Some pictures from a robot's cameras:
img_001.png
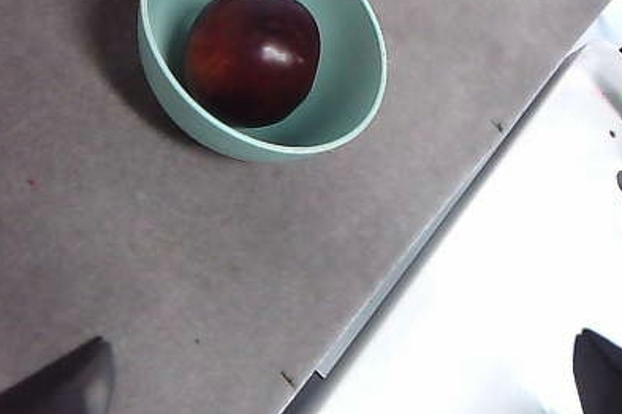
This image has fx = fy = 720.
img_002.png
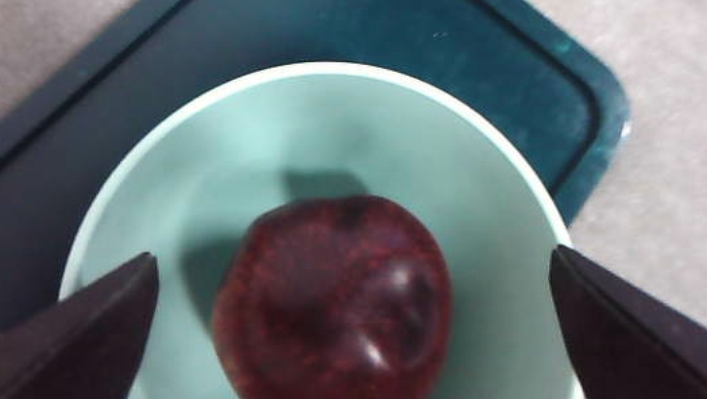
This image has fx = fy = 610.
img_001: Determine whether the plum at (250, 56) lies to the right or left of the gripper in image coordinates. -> left
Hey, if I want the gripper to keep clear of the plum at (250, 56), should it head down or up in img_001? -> down
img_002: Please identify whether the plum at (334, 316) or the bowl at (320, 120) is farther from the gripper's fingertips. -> bowl
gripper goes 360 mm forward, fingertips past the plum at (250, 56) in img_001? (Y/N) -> Y.
